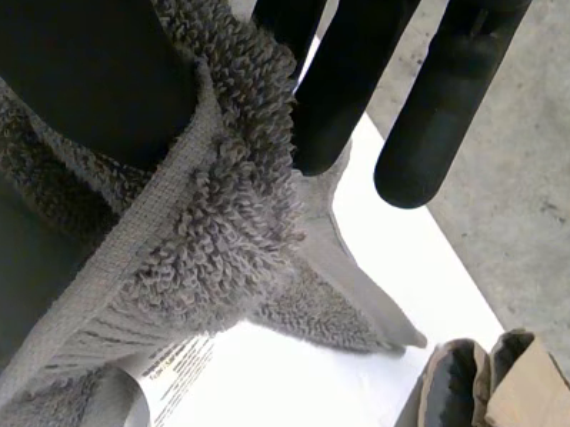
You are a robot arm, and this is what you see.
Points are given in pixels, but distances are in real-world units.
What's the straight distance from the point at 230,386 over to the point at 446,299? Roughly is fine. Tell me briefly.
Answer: Straight line: 34 cm.
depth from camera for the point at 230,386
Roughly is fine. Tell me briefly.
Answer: Its depth is about 22 cm.
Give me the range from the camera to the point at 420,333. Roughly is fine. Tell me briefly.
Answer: Estimated at 40 cm.
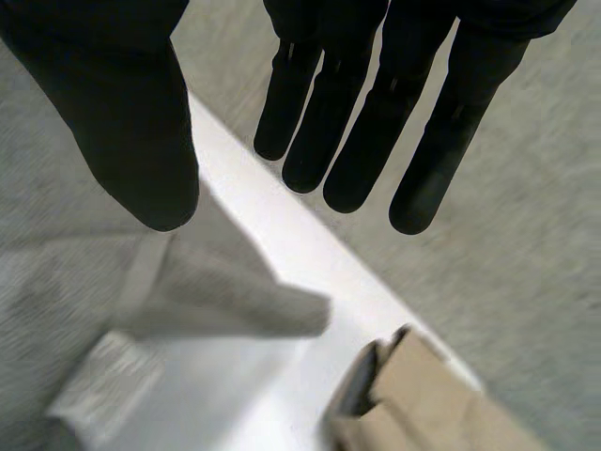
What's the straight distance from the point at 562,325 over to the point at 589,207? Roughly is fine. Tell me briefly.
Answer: Straight line: 19 cm.
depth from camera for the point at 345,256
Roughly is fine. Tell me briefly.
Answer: Its depth is about 62 cm.
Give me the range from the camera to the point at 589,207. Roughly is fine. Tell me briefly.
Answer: Estimated at 53 cm.
